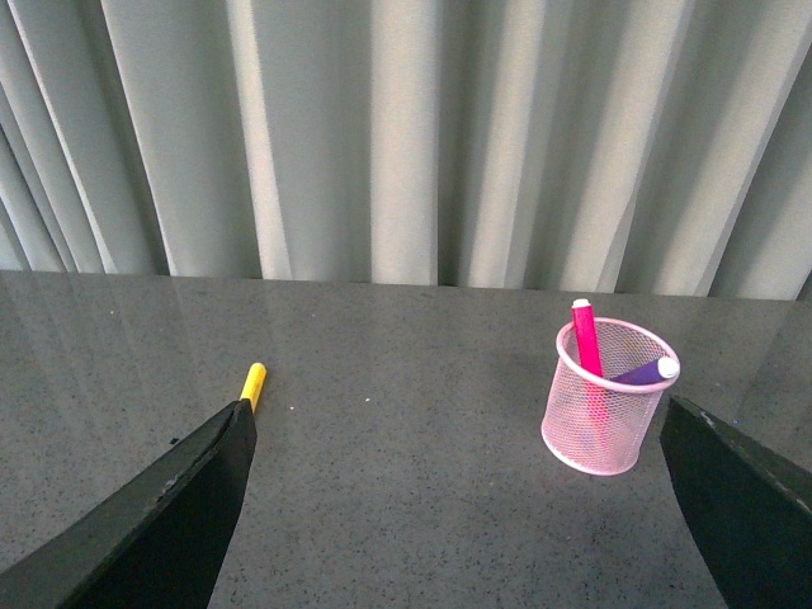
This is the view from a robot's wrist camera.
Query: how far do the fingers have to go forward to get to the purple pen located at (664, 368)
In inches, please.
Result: The purple pen located at (664, 368) is 8.8 inches ahead.
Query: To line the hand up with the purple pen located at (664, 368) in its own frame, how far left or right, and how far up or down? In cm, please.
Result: The alignment correction needed for the purple pen located at (664, 368) in gripper coordinates is 18.2 centimetres to the right and 15.2 centimetres down.
